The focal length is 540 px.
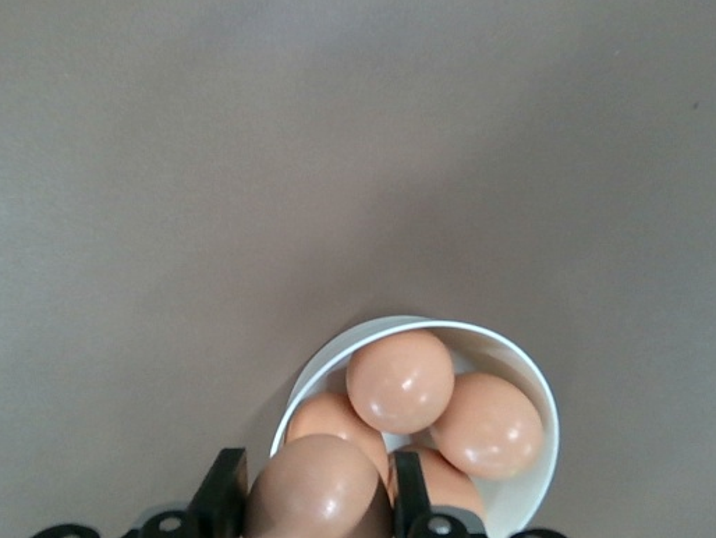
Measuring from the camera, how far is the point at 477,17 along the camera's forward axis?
0.221 m

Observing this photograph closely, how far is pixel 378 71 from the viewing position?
0.217 metres

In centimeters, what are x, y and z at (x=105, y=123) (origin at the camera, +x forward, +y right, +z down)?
(20.0, -9.4, -5.4)

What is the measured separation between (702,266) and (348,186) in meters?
0.187

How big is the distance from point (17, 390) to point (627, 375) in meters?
0.282

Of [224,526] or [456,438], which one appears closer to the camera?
[224,526]

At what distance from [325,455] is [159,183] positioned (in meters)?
0.125

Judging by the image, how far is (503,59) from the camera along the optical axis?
0.744ft

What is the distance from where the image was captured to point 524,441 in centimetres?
20.8

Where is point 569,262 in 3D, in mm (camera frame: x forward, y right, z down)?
(253, 99, -3)

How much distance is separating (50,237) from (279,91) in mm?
103

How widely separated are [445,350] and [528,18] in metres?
0.142

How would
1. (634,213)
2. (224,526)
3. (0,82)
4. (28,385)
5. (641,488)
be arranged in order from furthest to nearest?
(641,488), (634,213), (28,385), (0,82), (224,526)

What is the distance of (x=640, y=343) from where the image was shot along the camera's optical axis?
272mm

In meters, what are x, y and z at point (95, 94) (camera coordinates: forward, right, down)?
(0.197, -0.096, -0.064)

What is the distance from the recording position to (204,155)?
20.9 centimetres

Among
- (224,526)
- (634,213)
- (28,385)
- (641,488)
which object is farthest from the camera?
(641,488)

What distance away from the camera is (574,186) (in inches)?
9.67

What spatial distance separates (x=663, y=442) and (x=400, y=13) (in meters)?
0.257

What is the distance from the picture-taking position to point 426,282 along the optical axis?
0.786ft

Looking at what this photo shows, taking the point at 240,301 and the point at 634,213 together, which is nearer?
the point at 240,301

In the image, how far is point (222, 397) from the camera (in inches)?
9.09

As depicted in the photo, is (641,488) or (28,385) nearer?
(28,385)
